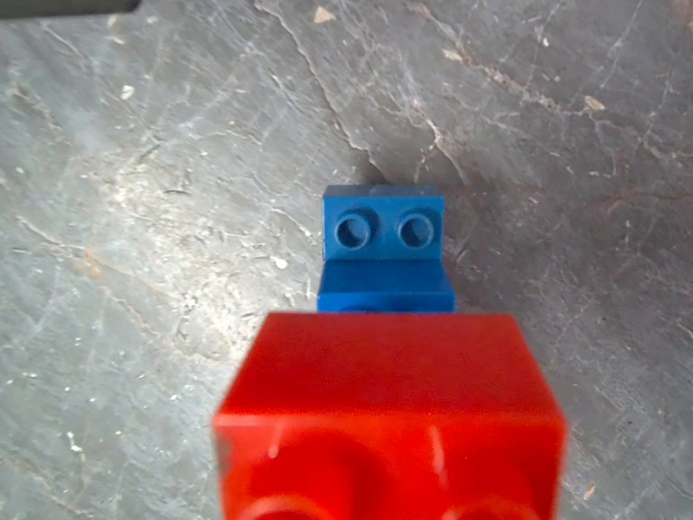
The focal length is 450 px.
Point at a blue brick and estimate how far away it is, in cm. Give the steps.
Pixel: (385, 222)
Edge pixels: (323, 223), (442, 222)
Apparent span = √((442 − 323)² + (223 − 222)²) = 119 px
Real span ≈ 3.2 cm
Depth = focal length × real span ÷ apparent span = 450 × 3.2 ÷ 119 = 12.1 cm
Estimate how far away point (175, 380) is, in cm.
16.1
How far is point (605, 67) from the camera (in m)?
0.140
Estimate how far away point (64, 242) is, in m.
0.153
